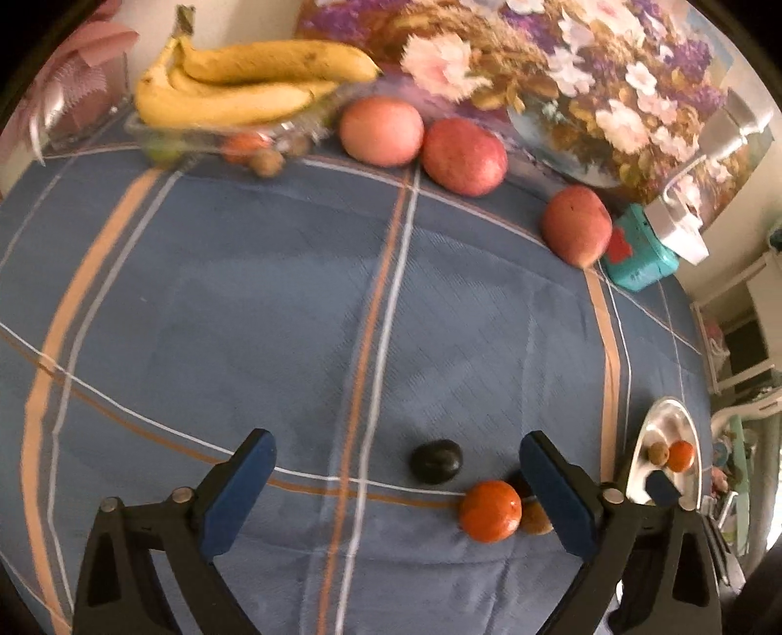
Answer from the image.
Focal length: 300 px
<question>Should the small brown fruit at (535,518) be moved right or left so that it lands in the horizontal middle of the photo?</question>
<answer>left</answer>
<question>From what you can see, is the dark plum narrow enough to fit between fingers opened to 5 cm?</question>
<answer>yes</answer>
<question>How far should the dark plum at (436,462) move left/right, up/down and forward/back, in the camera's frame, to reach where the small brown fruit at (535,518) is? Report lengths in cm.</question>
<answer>6.4 cm right, 4.8 cm down, 0.8 cm forward</answer>
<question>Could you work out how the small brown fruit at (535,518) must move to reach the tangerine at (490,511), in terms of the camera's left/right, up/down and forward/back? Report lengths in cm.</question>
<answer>3.7 cm left, 2.1 cm up, 1.6 cm back</answer>
